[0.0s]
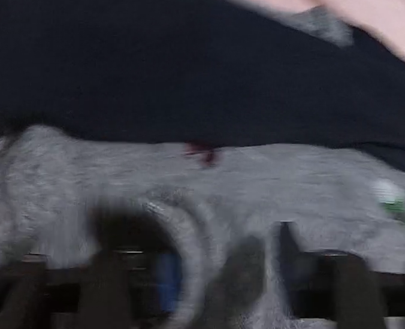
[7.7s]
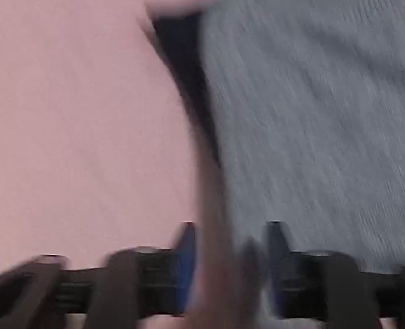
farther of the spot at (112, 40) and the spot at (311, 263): The spot at (112, 40).
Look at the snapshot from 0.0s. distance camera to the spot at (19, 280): 0.086 m.
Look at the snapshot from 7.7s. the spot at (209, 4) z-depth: 0.291 m.
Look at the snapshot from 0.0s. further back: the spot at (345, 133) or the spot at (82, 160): The spot at (345, 133).
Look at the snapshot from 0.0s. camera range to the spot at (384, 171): 0.297 m.
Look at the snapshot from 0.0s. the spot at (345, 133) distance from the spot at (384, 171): 0.041 m.
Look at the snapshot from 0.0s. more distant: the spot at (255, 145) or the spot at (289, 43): The spot at (289, 43).
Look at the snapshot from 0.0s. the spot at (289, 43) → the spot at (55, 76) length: 0.181 m.
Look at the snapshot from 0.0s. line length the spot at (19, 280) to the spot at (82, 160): 0.110 m.
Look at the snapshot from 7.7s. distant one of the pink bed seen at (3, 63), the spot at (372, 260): The pink bed seen at (3, 63).
